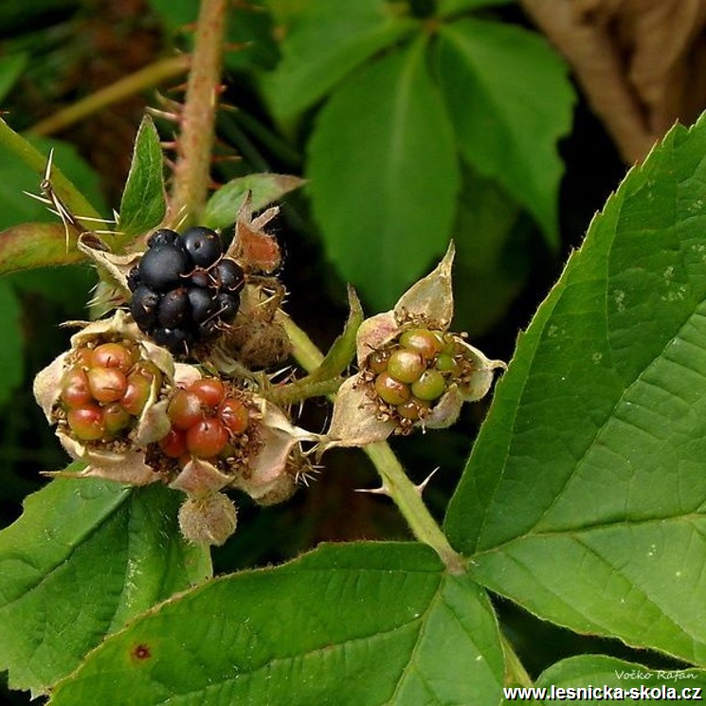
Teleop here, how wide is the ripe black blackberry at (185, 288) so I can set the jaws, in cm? 1.3 centimeters.
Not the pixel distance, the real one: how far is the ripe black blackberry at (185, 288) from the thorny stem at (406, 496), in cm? 3.8 centimeters.
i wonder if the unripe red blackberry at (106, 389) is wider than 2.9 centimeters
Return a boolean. False
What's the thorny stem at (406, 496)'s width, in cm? 0.3 centimeters.
